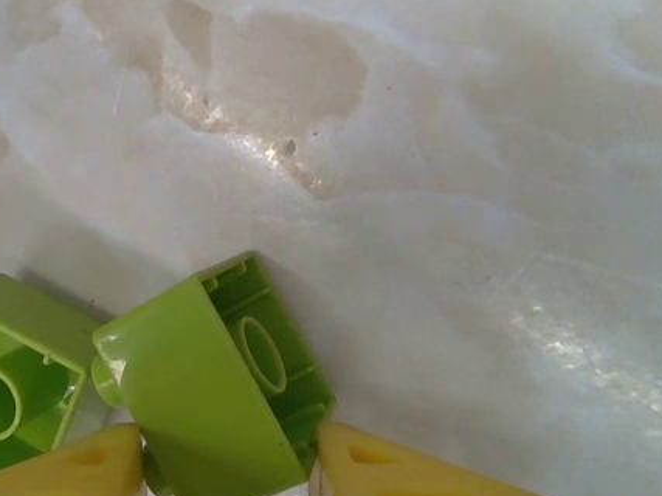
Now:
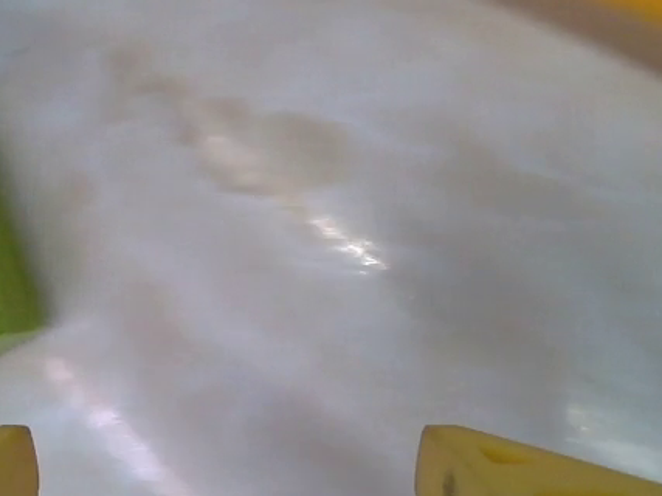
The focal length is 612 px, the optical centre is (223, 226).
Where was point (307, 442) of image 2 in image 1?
hidden
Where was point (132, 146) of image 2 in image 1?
[58, 76]
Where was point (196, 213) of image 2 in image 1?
[153, 162]
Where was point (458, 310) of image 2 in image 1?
[517, 274]
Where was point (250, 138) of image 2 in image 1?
[221, 55]
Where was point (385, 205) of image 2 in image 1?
[414, 138]
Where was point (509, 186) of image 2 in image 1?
[585, 103]
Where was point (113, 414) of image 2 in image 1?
hidden
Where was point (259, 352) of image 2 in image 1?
hidden
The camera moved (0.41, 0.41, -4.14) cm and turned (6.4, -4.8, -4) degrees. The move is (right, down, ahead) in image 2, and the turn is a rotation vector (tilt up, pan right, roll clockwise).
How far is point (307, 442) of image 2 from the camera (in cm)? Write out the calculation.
Same point in image 1: hidden, so can't triangulate
Depth by eye ~ 14.8 cm
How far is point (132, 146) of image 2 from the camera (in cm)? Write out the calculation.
Same point in image 1: (58, 76)
Lens distortion: small
Without the rotation = (58, 76) rotated by (-6.4, 4.8, 4) degrees = (123, 140)
Shift in x = 123 - 132 = -9 px, too small to triangulate
Depth by eye ~ 16.9 cm
